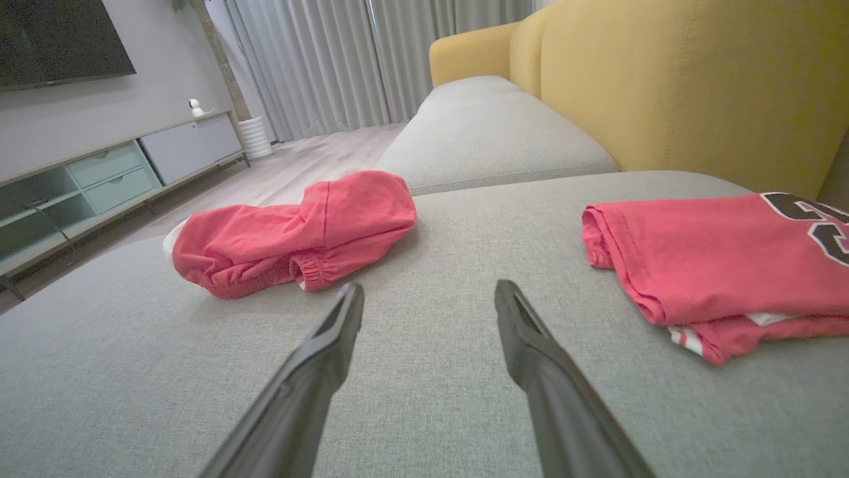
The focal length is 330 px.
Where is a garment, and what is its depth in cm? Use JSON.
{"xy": [291, 233], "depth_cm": 29.0}
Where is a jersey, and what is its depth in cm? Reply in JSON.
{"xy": [723, 259], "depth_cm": 23.4}
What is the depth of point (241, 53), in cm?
340.0
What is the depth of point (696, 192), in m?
0.38
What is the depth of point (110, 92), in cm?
212.8
